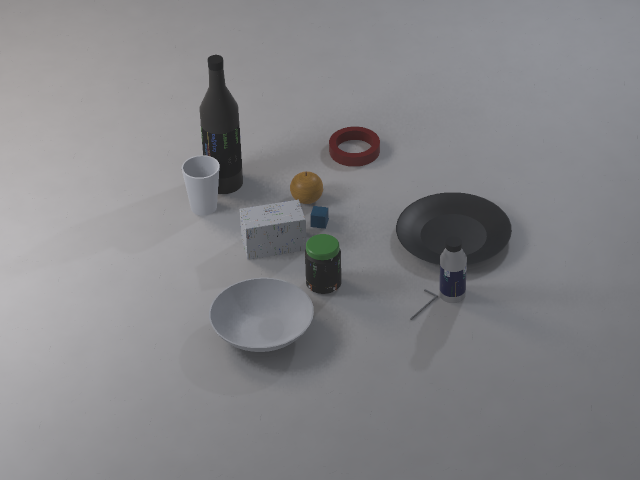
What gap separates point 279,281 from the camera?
11.817 ft

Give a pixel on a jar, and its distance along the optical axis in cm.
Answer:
(323, 264), 358.3 cm

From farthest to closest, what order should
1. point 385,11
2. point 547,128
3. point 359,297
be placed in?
point 385,11, point 547,128, point 359,297

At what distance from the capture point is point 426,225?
12.397ft

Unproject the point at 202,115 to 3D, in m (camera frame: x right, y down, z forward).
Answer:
(-0.229, -0.242, 3.770)

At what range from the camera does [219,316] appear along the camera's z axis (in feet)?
11.683

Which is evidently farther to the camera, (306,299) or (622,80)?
(622,80)

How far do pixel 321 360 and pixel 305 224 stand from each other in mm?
316

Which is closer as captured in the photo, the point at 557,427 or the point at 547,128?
the point at 557,427

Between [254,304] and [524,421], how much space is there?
22.30 inches

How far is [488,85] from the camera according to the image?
13.573ft

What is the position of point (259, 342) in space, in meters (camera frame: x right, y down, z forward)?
(-0.110, 0.187, 3.535)

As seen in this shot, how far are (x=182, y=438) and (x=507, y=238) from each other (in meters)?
0.779

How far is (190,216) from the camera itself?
12.547 ft

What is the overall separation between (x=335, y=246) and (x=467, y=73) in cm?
75.0

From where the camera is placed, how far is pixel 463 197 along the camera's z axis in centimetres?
382.0

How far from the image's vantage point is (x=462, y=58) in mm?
4216

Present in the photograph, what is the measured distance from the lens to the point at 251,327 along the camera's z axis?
3.567m

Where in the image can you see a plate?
(450, 219)
